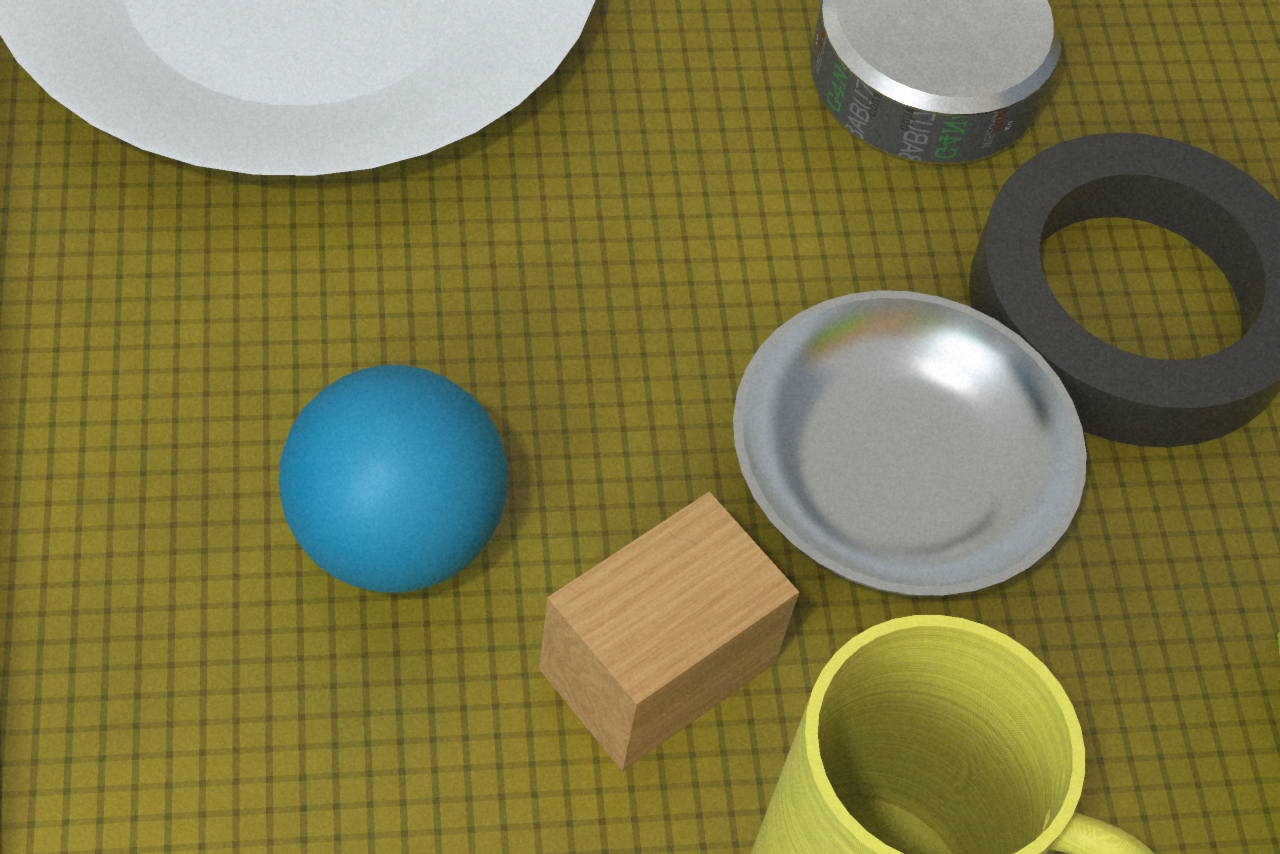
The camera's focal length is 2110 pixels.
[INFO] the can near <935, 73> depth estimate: 0.72 m
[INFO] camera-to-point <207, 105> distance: 0.72 m
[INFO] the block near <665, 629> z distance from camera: 0.58 m
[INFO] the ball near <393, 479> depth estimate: 0.58 m
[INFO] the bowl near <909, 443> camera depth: 0.68 m
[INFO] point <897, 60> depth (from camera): 0.72 m
